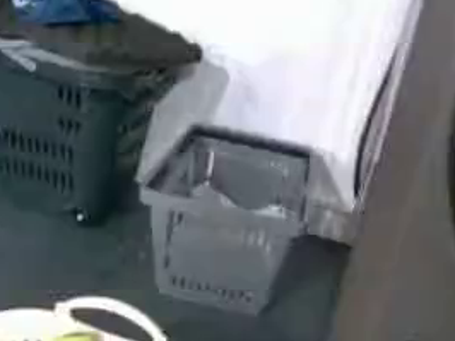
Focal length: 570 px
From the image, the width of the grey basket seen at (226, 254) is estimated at 26.9 cm.
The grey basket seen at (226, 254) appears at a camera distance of 99.9 cm.
